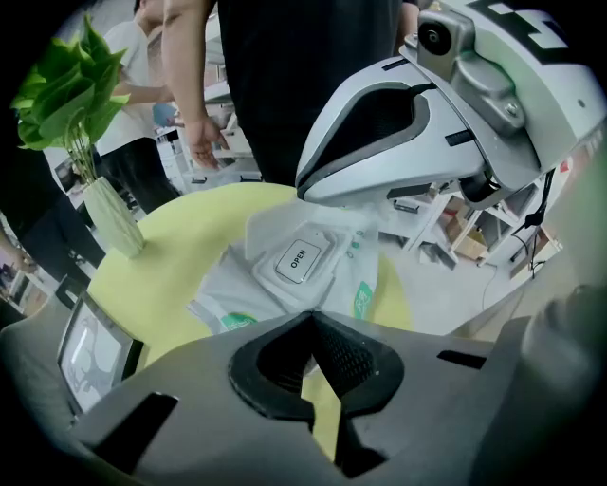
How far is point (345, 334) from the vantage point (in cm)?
6.6

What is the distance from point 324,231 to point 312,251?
0.103ft

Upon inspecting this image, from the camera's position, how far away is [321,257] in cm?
12.9

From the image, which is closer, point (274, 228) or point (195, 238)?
point (274, 228)

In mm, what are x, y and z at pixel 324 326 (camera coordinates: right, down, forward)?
(13, 57, 88)

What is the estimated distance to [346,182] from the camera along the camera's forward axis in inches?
2.82

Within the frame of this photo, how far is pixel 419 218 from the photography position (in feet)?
2.516

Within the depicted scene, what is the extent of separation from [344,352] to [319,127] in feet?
0.445

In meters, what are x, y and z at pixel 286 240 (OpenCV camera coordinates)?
(-0.018, 0.000, 0.139)

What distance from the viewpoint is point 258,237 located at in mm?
135

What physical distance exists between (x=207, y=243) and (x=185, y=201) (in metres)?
0.179

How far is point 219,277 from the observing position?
0.100 metres

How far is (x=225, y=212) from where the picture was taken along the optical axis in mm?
232

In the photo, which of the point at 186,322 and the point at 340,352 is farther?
the point at 186,322

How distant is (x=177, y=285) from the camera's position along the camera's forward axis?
5.13 inches

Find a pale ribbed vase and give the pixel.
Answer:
(114, 219)

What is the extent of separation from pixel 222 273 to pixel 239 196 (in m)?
0.215

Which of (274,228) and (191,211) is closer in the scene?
(274,228)
